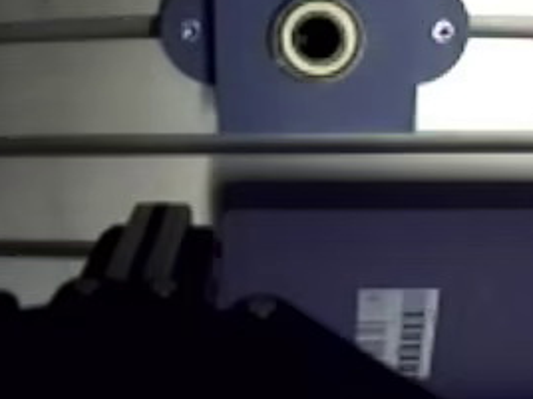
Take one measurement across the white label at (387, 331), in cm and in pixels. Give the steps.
Real size ~ 3.6 cm
Endpoints: (357, 329), (434, 334)
Apparent size = sqrt((434 - 357)**2 + (334 - 329)**2) = 77 px
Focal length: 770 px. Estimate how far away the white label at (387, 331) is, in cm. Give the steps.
Depth = focal length * real size / apparent size = 770 * 3.6 / 77 = 36.0 cm
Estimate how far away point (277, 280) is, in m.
0.332
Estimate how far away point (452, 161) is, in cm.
31.9
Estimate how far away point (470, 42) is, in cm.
30.0
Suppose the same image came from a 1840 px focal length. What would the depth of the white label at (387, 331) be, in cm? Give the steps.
Depth = focal length * real size / apparent size = 1840 * 3.6 / 77 = 86.0 cm
